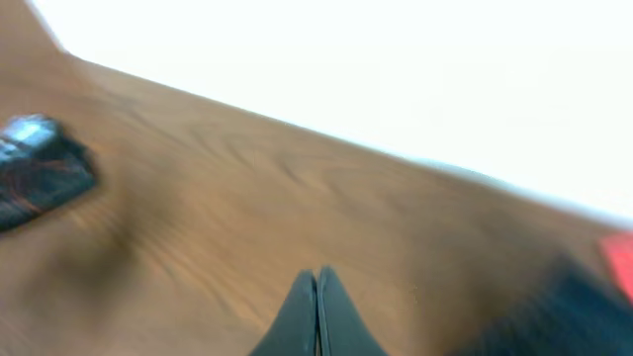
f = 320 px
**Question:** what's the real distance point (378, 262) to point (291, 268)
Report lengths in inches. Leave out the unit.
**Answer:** 5

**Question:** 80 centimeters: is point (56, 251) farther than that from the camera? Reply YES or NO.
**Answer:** NO.

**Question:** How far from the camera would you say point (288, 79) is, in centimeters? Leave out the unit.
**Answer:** 55

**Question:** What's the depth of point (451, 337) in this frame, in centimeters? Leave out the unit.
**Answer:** 37

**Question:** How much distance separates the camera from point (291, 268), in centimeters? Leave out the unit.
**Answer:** 44

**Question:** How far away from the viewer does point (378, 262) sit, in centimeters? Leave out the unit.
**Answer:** 43

